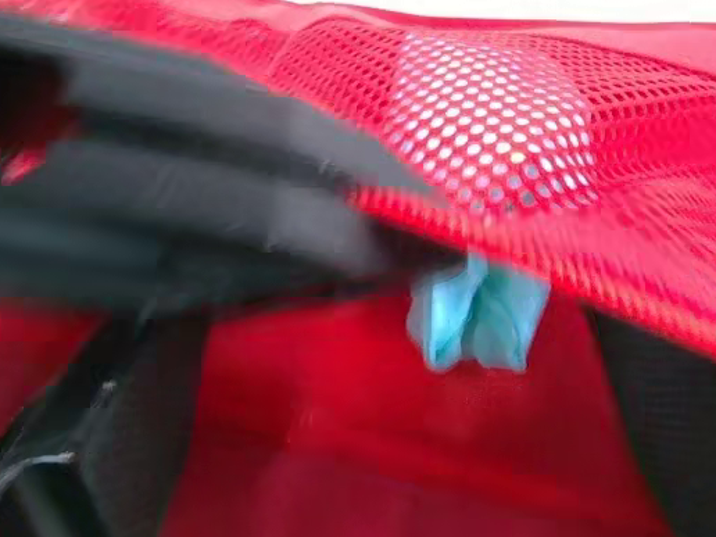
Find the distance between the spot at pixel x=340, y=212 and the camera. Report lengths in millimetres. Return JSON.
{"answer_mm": 61}

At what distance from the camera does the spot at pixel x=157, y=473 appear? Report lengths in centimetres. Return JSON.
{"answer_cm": 6.8}

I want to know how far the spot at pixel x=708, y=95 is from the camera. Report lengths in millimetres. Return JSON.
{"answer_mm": 105}

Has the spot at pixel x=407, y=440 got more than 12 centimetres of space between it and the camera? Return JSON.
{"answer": false}

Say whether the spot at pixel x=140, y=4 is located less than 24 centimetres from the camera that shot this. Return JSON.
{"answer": true}

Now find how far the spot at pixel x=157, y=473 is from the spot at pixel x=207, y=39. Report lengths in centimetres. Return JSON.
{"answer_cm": 9.8}

